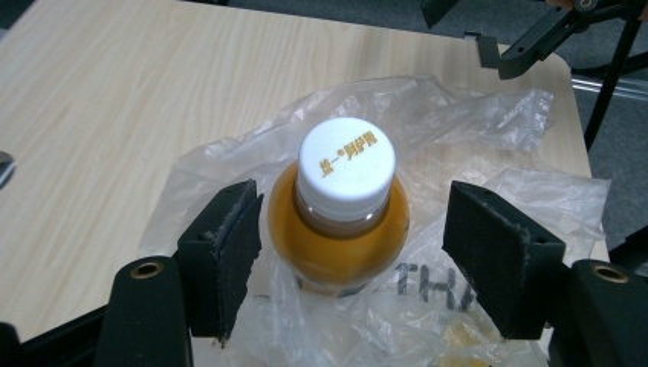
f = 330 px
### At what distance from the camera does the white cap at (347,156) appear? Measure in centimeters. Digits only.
9.6

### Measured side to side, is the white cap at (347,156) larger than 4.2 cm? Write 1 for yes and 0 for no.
0

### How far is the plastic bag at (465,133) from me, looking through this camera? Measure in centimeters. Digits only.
27.4

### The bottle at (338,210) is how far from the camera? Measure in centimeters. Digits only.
9.8

